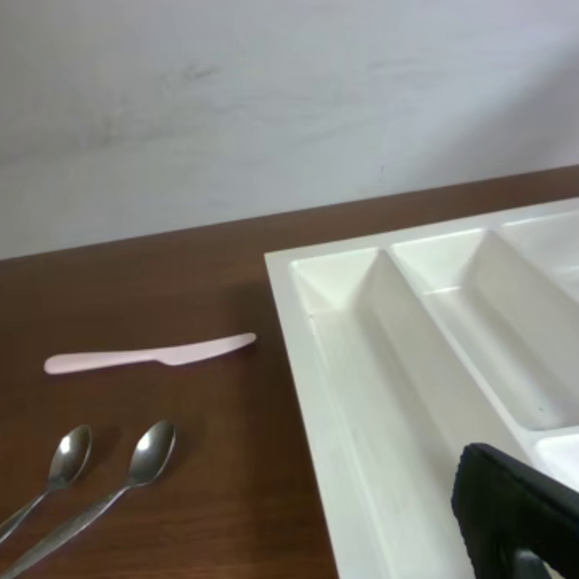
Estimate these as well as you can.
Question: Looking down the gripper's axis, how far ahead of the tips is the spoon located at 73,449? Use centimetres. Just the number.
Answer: 18.3

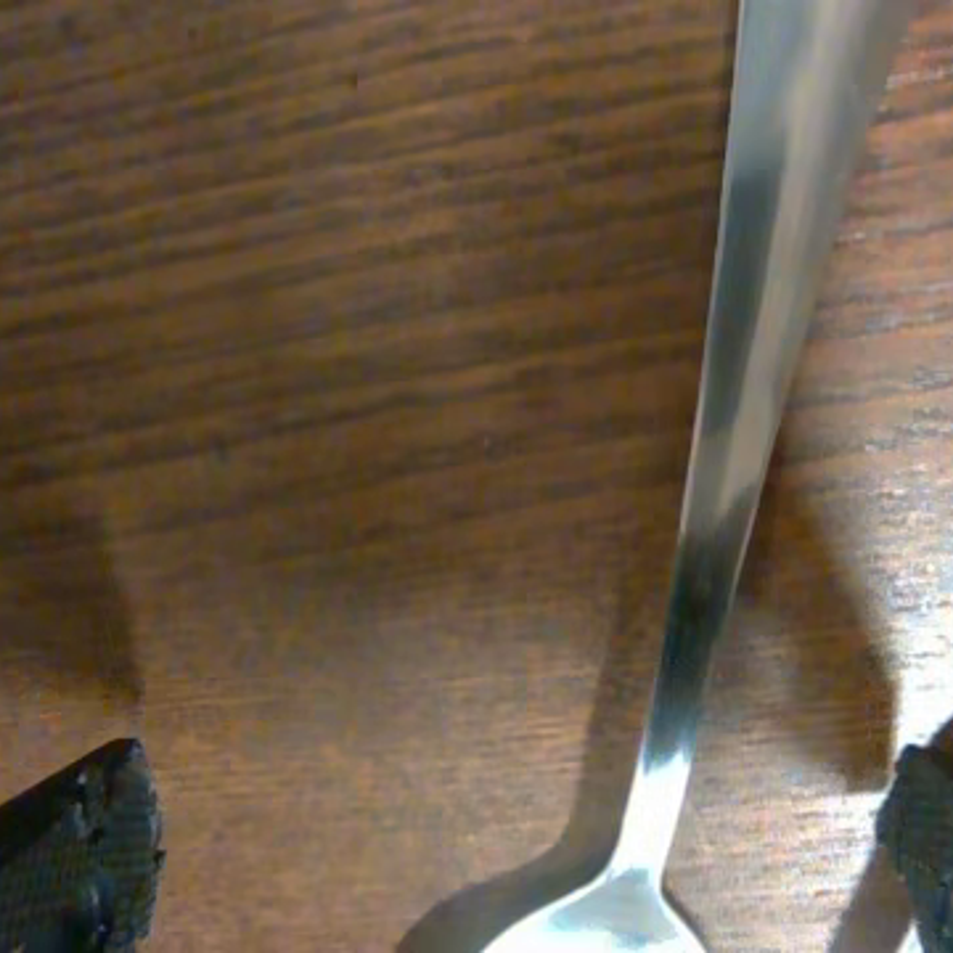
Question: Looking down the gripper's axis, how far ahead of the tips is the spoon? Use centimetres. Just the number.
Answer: 1.9

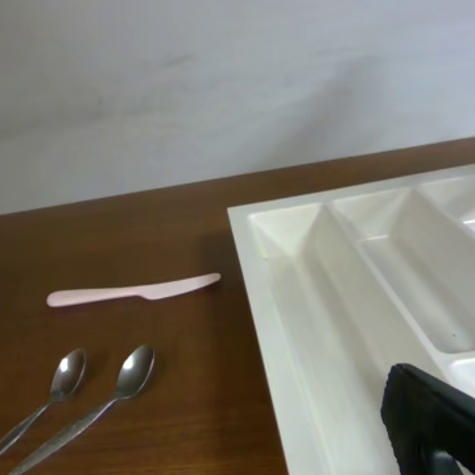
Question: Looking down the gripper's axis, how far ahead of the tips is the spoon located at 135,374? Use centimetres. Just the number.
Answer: 16.7

